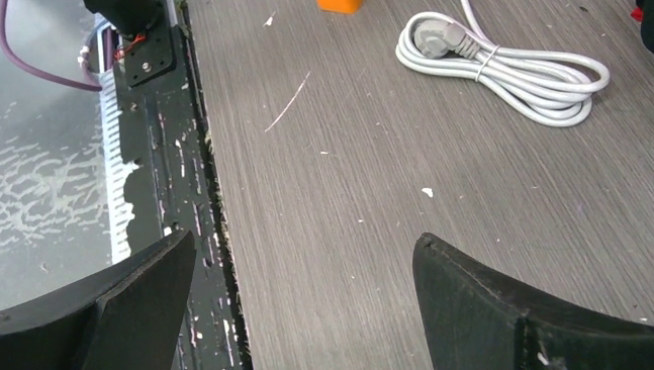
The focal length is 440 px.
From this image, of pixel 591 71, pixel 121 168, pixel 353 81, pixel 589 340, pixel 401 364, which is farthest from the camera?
pixel 121 168

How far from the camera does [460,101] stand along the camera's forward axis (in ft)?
1.294

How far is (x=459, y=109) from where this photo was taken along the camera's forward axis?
39.2cm

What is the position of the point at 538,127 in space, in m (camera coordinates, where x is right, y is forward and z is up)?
(0.173, 0.365, 0.047)

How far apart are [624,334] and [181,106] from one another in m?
0.500

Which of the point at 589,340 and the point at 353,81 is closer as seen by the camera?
the point at 589,340

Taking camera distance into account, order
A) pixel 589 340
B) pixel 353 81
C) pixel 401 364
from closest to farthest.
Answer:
pixel 589 340 < pixel 401 364 < pixel 353 81

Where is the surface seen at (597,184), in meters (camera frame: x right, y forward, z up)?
(0.204, 0.336, 0.000)

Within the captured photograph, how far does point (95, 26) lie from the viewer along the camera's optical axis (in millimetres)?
607

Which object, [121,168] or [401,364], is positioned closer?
[401,364]

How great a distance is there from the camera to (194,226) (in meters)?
0.439

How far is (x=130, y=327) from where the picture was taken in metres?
0.097

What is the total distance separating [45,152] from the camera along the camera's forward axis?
550 mm

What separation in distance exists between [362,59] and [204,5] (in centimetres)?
24.4

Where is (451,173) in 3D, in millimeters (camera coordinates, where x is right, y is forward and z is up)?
(105, 375, 10)

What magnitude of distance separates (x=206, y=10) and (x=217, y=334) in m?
0.392

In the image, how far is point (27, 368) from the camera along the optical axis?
61mm

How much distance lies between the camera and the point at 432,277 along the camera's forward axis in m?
0.128

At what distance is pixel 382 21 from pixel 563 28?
0.166 meters

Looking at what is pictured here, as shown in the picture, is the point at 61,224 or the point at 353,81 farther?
the point at 61,224

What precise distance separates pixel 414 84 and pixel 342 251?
6.72 inches

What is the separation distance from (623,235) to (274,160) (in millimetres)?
296

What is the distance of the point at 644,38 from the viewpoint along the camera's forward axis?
241 millimetres
